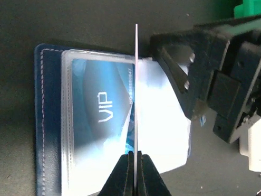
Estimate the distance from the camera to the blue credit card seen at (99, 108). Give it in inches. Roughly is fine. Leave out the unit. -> 6
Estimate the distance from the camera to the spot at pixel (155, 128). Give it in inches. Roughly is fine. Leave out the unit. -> 7
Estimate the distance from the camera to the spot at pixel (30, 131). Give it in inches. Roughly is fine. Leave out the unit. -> 5
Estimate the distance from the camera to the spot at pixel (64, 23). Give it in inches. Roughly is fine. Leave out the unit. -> 5
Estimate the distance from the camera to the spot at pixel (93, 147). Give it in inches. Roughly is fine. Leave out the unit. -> 6
